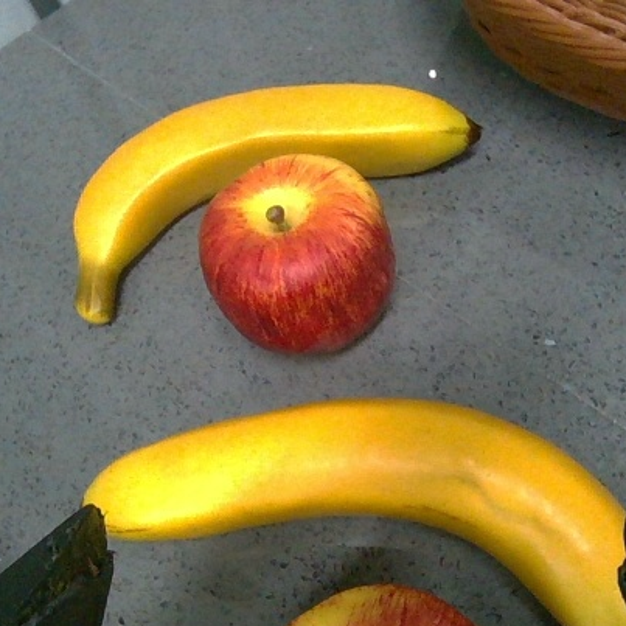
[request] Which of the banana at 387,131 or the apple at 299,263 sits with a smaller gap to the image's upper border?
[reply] the banana
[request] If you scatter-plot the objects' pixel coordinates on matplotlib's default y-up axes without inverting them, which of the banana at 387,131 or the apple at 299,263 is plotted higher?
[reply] the apple
